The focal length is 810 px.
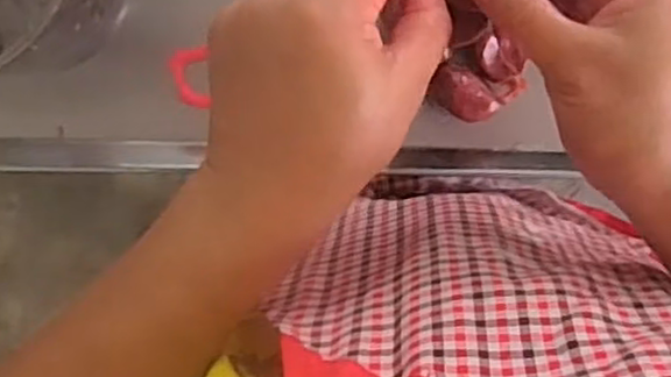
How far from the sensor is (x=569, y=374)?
26.1 cm

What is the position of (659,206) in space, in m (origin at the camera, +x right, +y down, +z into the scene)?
(0.123, 0.007, 0.298)

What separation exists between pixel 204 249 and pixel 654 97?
0.564 ft

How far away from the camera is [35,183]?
123.2cm

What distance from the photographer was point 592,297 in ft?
1.00

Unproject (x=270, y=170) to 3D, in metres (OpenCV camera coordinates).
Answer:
(-0.022, -0.007, 0.285)

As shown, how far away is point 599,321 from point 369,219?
15.4cm

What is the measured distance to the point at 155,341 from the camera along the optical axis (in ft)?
0.97

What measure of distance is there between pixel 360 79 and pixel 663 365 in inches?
5.29

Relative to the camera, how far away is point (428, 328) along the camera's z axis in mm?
282

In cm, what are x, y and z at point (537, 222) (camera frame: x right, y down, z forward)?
(10.4, 1.7, 40.8)

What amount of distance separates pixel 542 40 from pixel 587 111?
0.03 m

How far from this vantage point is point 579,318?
0.943 feet

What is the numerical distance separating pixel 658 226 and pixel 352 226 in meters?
0.16

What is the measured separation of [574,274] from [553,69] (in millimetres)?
85

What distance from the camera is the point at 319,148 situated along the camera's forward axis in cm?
28.1

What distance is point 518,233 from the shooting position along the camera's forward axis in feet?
1.24

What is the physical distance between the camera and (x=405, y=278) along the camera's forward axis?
325mm
